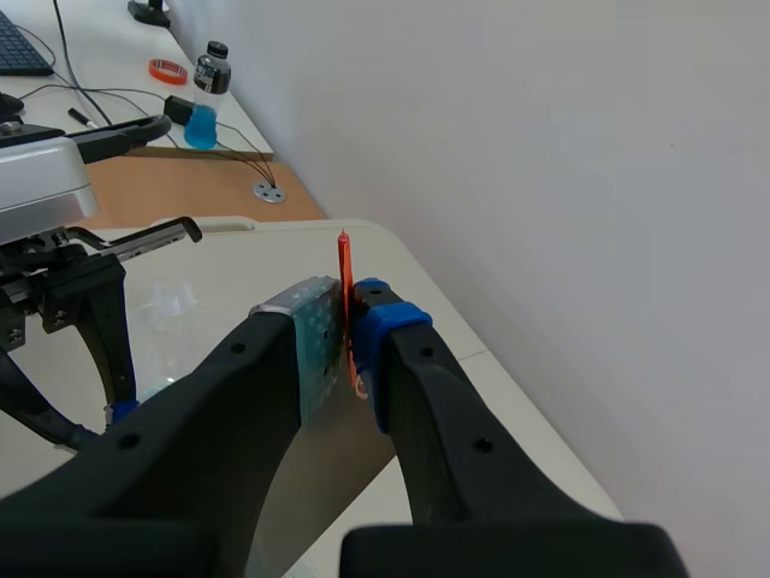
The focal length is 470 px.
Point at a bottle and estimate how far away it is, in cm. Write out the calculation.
Position in the image: (212, 69)
Endpoints: (198, 147), (219, 43)
Apparent size = sqrt((219 - 198)^2 + (147 - 43)^2) = 106 px
Physical size ≈ 22.5 cm
Distance from the camera = focal length * physical size / apparent size = 470 * 22.5 / 106 = 99.8 cm
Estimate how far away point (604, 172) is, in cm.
62.3
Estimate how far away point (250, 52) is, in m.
1.218
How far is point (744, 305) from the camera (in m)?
0.532
